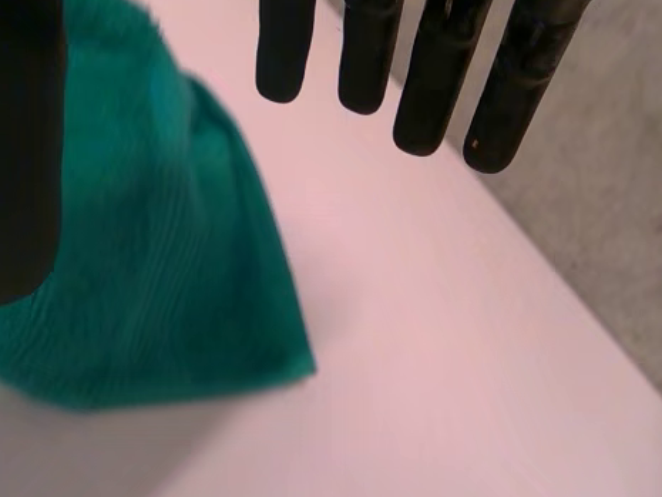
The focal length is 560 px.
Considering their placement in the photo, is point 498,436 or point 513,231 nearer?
point 498,436

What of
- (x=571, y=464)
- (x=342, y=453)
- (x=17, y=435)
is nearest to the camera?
(x=17, y=435)

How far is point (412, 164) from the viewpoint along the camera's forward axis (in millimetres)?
544

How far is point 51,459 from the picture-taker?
0.744 ft

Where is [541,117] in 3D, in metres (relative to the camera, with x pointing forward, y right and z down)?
(0.598, 0.216, -0.135)

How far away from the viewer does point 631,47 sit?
1.789ft

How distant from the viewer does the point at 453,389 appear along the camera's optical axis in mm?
410

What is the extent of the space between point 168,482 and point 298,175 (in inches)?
9.28

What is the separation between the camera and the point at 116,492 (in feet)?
0.780

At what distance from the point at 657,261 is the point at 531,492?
0.305 m

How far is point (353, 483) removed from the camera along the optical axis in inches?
12.49

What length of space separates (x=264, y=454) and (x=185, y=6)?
34.8 centimetres

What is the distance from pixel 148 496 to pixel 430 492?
7.01 inches

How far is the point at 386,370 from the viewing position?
38.0 cm

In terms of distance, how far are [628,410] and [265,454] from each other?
40.2cm

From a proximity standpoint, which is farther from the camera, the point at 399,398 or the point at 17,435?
the point at 399,398

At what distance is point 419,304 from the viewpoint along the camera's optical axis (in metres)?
0.440

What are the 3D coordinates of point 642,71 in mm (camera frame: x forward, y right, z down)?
(546, 289, -164)

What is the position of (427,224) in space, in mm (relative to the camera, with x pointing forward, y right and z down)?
(507, 84, -21)

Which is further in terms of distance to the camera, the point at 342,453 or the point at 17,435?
the point at 342,453

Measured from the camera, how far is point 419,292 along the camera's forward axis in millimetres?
448

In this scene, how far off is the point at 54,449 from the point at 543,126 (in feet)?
1.781

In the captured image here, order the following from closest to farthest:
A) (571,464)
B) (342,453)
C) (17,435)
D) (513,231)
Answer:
(17,435) < (342,453) < (571,464) < (513,231)
